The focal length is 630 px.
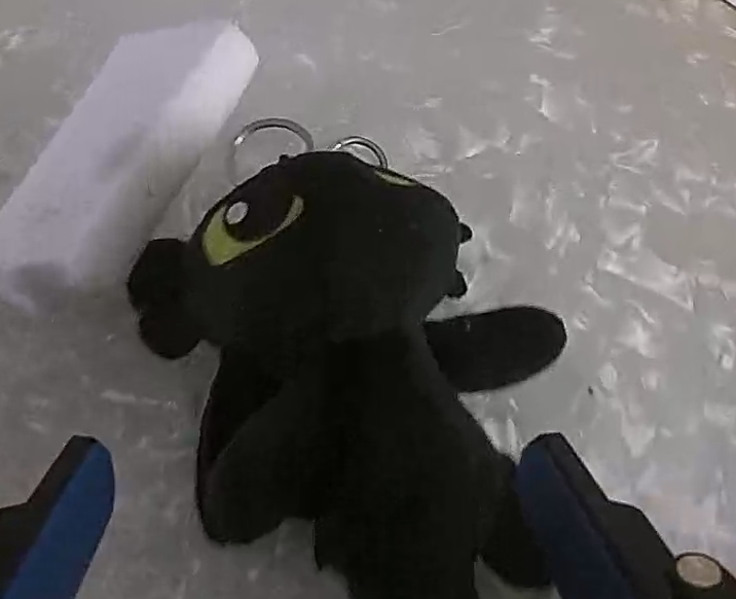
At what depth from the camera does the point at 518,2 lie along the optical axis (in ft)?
0.723

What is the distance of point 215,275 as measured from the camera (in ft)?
0.415

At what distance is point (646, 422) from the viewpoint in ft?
0.581

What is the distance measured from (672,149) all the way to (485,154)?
0.256ft

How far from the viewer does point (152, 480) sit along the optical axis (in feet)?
0.497

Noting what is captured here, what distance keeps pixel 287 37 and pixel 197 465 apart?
0.140m

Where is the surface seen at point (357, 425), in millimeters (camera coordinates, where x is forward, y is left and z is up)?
(122, 2, -25)

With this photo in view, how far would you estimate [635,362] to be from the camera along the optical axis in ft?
0.599

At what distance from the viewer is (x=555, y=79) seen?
0.211 m

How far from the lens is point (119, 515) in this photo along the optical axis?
14.7cm

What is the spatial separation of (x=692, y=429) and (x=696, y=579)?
119 millimetres

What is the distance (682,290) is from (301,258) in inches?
5.44

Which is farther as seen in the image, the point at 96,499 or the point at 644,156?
the point at 644,156

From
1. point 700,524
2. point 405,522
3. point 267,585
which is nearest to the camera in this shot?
point 405,522

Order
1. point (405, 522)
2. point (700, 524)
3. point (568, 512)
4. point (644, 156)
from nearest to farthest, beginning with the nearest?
point (568, 512)
point (405, 522)
point (700, 524)
point (644, 156)

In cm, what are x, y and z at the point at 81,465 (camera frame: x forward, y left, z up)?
(9.5, 4.8, -2.8)

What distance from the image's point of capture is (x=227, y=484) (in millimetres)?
123

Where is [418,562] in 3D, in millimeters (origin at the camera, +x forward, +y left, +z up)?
(119, -11, -53)

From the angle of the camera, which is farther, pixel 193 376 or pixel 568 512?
pixel 193 376

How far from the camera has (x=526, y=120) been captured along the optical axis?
203 millimetres

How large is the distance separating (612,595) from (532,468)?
0.108 ft

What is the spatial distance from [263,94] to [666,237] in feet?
0.469

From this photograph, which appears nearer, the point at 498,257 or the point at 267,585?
the point at 267,585
